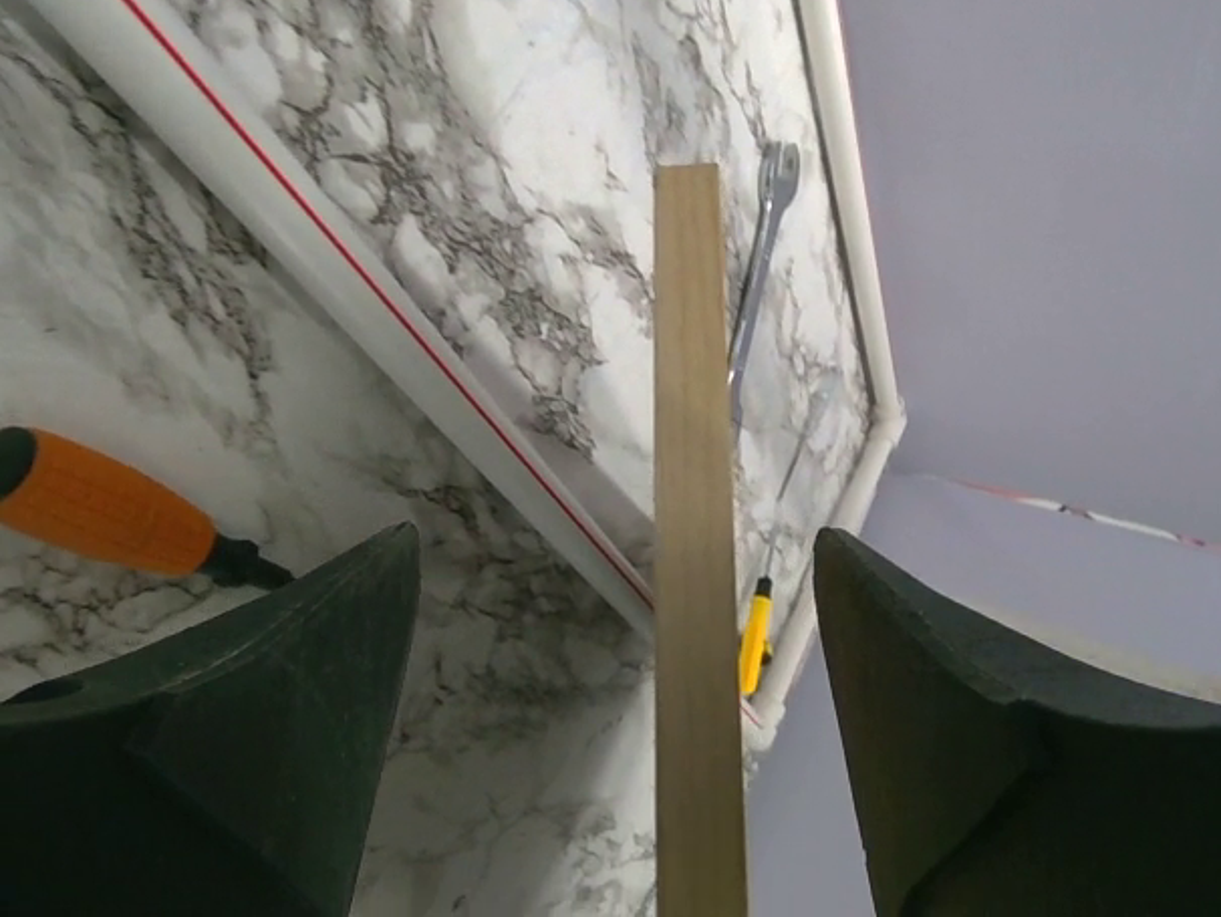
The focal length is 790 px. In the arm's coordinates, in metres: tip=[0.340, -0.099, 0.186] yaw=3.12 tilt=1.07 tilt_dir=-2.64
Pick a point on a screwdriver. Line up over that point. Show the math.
Screwdriver: at (73, 498)
Where the gripper would land: (138, 381)
Offset right in the picture ≈ -0.034 m
Offset up in the picture ≈ -0.018 m
Picture right, in the arm's axes = (cos(yaw), sin(yaw)) = (cos(3.12), sin(3.12)) = (-1.000, 0.022)
Picture up, in the arm's axes = (-sin(yaw), cos(yaw)) = (-0.022, -1.000)
Move = offset right · picture right + offset up · picture up = -0.034 · (-1.000, 0.022) + (-0.018) · (-0.022, -1.000) = (0.034, 0.017) m
New position = tip + move = (0.340, -0.099) + (0.034, 0.017) = (0.374, -0.082) m
Distance to move = √(0.034² + 0.017²) = 0.038 m
Lined up to begin with (within 0.02 m)? 0.038 ≥ 0.02, so no
